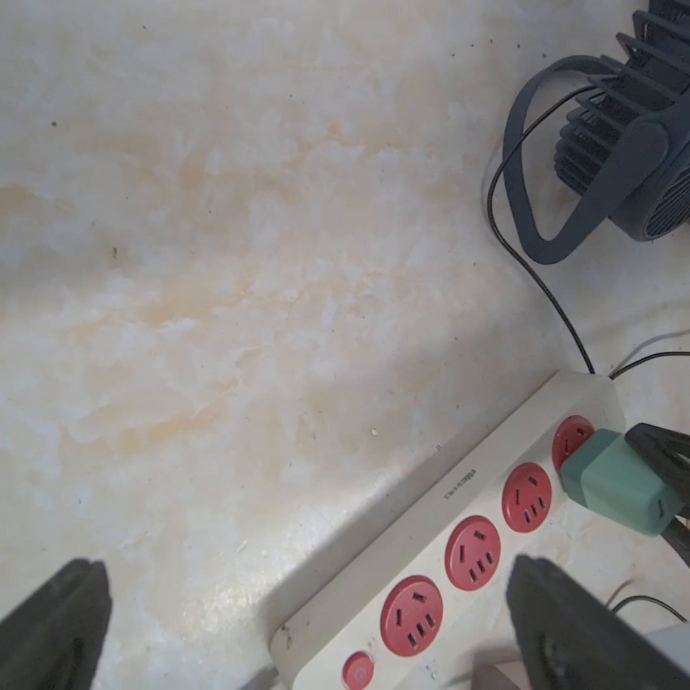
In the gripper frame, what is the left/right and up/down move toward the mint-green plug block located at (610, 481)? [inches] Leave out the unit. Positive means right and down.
[6.4, 3.2]
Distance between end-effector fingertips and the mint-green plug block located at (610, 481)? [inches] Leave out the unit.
8.1
